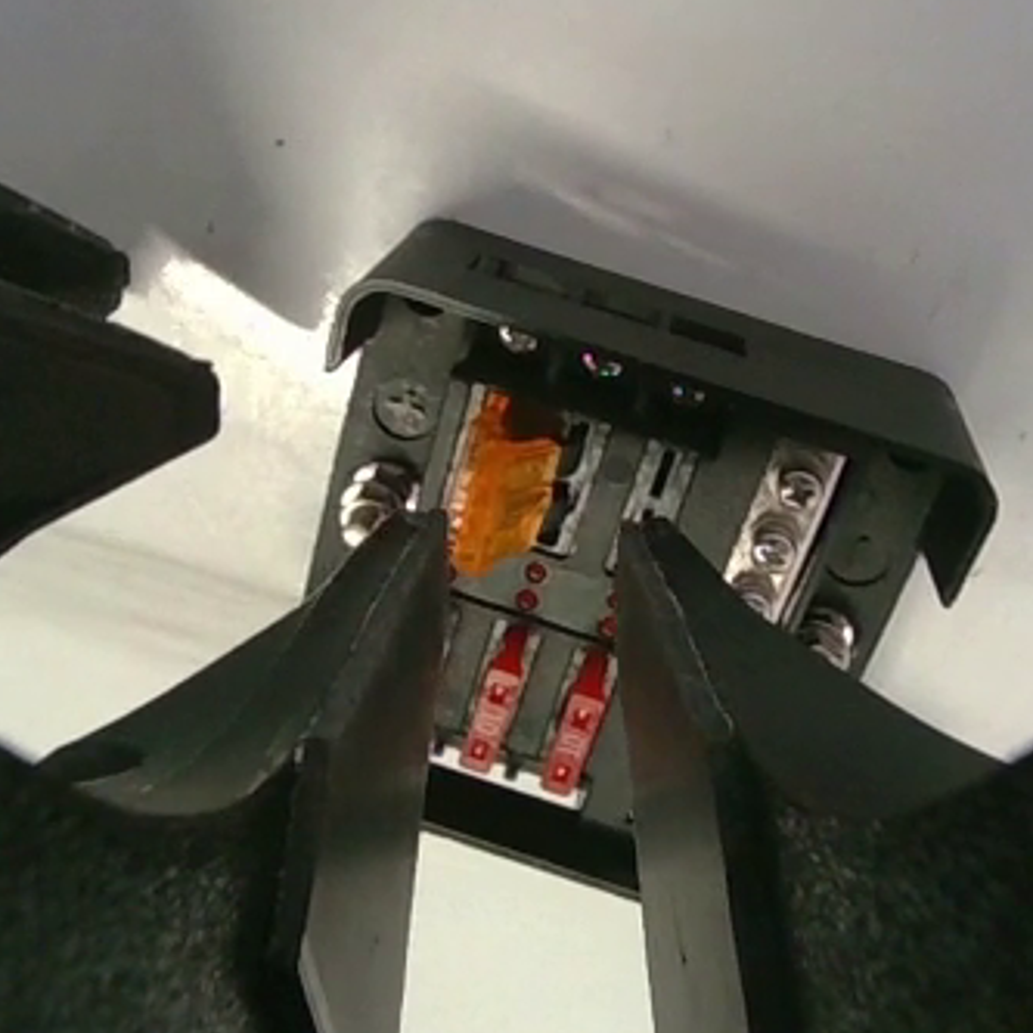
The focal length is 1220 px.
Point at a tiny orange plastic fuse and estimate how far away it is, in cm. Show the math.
Location: (513, 463)
Edge pixels: (489, 567), (520, 412)
Size in the image = √((520 − 489)² + (567 − 412)²) = 158 px
Physical size ≈ 2.3 cm
Depth = focal length × physical size / size in the image = 1220 × 2.3 / 158 = 17.8 cm
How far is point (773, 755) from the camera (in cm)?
7.4
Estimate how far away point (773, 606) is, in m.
0.17
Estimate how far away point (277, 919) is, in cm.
7.4
